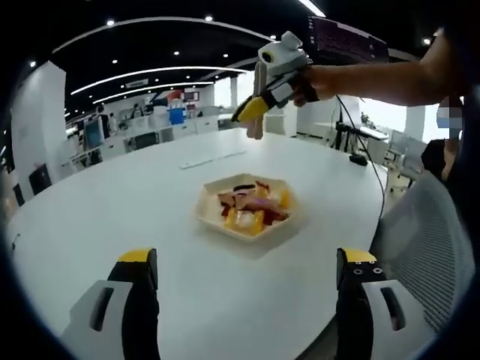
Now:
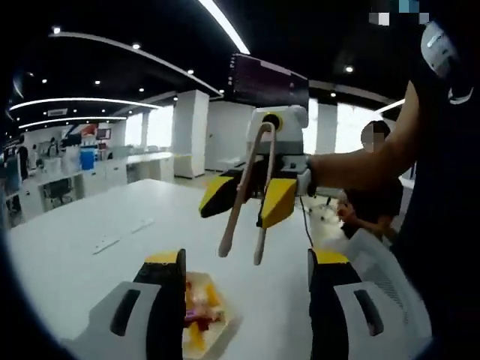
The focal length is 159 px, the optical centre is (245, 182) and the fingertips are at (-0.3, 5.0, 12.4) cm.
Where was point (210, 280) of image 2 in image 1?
[286, 187]
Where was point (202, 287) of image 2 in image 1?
[278, 191]
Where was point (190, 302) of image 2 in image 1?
[264, 197]
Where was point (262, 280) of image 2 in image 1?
[333, 202]
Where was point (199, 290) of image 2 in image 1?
[274, 192]
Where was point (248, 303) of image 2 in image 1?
[316, 214]
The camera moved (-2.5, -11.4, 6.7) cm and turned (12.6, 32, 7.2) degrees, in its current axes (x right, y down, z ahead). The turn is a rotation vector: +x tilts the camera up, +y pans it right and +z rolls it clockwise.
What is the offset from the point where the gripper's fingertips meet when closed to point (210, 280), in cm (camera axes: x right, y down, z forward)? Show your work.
Match in image 1: (286, 187)
Lens distortion: too large to triangulate
Depth by eye ≈ 27.9 cm
Right of the camera ≈ -7.4 cm
Down from the camera ≈ 20.5 cm
From the fingertips = (right, down, depth) − fingertips = (-7.4, 20.5, 27.9) − (-0.3, 5.0, 12.4) = (-7.1, 15.5, 15.5) cm
Between the fingers? no
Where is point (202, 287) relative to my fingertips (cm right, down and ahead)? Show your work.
Match in image 1: (278, 191)
Lens distortion: too large to triangulate
Depth by eye ≈ 27.0 cm
Right of the camera ≈ -9.0 cm
Down from the camera ≈ 22.0 cm
From the fingertips = (right, down, depth) − fingertips = (-9.0, 22.0, 27.0) − (-0.3, 5.0, 12.4) = (-8.7, 17.0, 14.6) cm
Between the fingers? no
